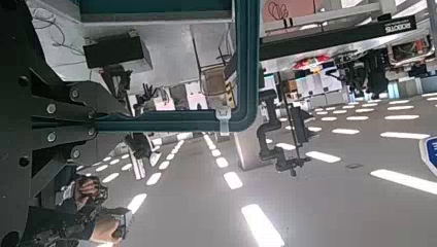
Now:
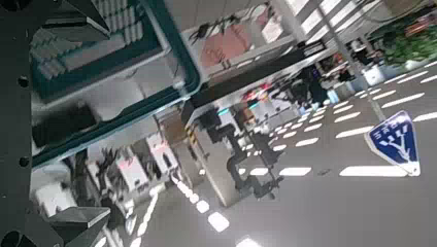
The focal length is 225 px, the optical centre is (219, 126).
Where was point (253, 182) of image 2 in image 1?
[278, 154]
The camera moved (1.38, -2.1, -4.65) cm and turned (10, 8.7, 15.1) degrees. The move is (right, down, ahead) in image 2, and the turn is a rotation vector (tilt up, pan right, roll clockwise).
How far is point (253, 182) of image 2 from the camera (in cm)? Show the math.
Match in image 1: (278, 154)
Lens distortion: small
With the camera's turn undone = (278, 154) rotated by (-10, -8.7, -15.1) degrees = (255, 181)
Shift in x = 255 - 253 = 2 px, too small to triangulate
Depth by eye ≈ 177.1 cm
